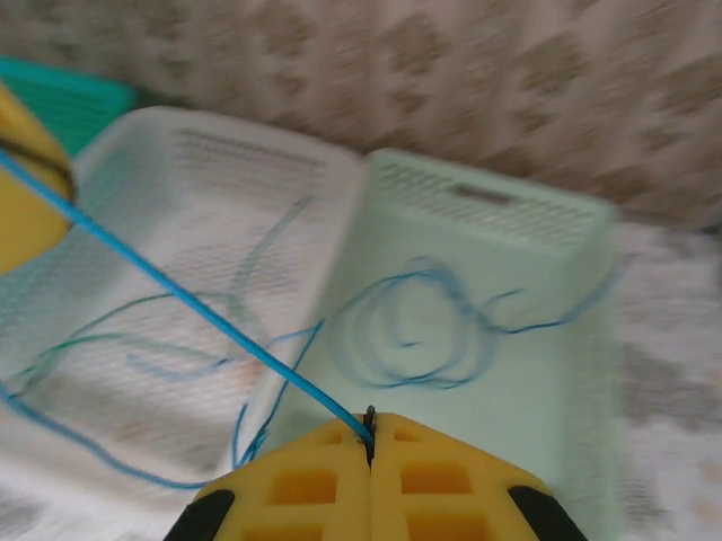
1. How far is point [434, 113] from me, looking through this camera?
The distance between the lens and point [434, 113] is 513 millimetres.
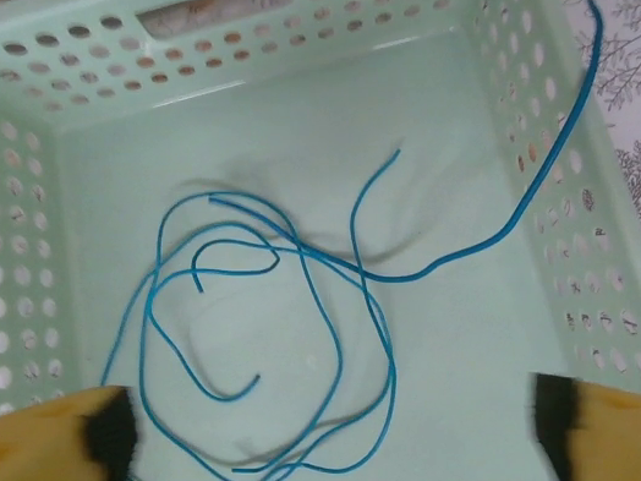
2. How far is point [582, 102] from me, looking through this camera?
The distance between the lens and point [582, 102] is 158 millimetres.
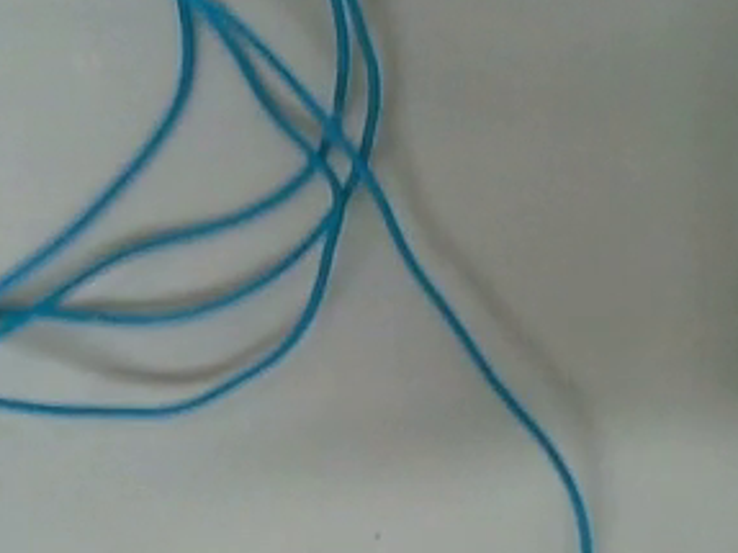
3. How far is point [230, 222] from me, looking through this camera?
The distance between the lens and point [230, 222] is 176 millimetres.
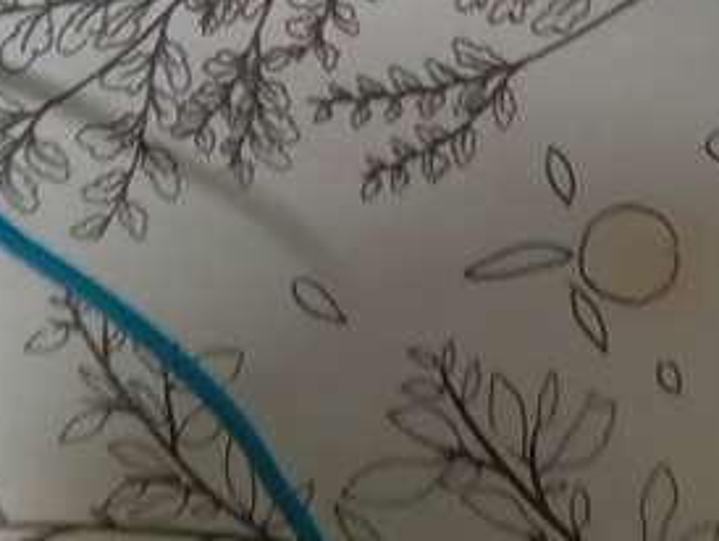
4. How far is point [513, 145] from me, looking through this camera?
The distance between the lens and point [513, 145] is 89 millimetres.
